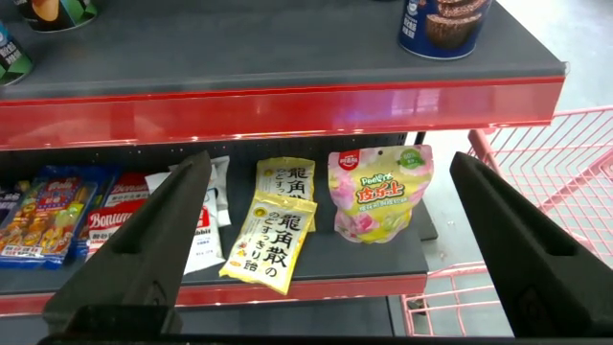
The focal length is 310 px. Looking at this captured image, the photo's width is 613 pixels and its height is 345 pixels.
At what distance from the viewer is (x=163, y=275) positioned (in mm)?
84

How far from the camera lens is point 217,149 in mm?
714

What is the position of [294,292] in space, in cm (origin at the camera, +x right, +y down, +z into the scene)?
(-1.8, 21.7, 56.9)

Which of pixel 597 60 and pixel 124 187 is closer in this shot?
pixel 124 187

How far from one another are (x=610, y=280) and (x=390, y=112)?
19.2cm

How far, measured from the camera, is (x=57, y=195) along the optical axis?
0.65 metres

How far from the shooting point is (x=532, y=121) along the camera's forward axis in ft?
0.85

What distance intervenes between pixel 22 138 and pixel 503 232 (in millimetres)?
324

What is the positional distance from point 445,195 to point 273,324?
0.86 metres

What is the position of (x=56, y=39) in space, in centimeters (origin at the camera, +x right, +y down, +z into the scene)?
(-24.0, -13.0, 30.1)

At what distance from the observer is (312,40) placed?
27.8 cm

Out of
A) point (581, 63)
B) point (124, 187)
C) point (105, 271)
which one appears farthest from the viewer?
point (581, 63)

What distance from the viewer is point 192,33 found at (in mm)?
301

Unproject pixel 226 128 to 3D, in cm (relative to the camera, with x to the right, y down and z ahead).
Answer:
(-6.1, -3.5, 24.5)

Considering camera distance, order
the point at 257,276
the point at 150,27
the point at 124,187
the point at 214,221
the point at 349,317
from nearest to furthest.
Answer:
the point at 150,27 < the point at 257,276 < the point at 214,221 < the point at 124,187 < the point at 349,317

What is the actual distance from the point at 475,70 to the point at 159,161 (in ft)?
2.21

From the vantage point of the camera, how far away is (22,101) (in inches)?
9.26

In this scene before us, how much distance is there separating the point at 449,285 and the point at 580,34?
2.05 m

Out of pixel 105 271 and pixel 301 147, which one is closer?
pixel 105 271

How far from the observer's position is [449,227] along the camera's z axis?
121.0cm

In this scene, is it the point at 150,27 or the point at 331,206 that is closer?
the point at 150,27

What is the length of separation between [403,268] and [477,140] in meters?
0.26

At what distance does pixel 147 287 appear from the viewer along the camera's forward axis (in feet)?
0.25
